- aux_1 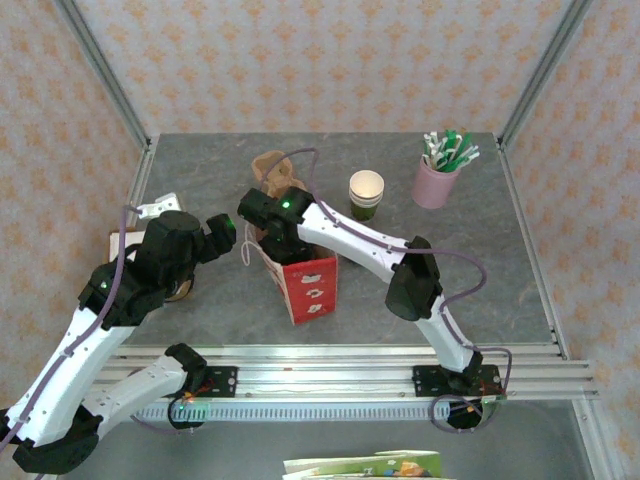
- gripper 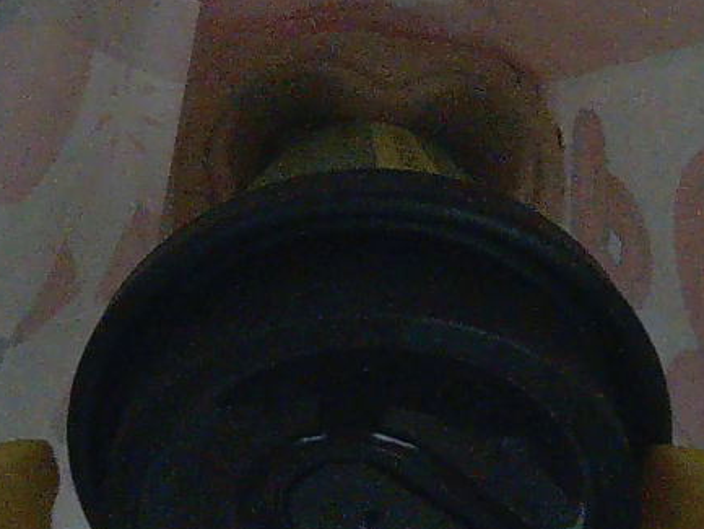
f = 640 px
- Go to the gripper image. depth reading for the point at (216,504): 8 cm
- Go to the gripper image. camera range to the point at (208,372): 8 cm
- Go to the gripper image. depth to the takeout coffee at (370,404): 8 cm
